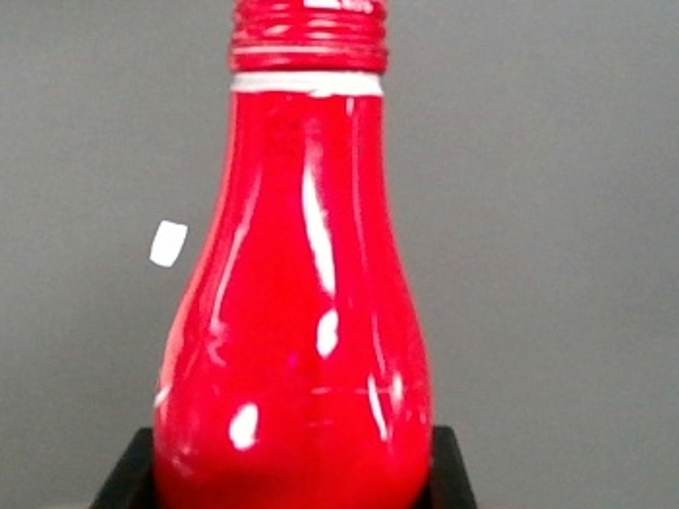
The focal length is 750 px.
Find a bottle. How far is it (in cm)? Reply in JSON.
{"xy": [291, 459], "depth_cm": 11.8}
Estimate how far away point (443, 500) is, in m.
0.119
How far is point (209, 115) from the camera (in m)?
0.479
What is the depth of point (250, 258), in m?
0.124
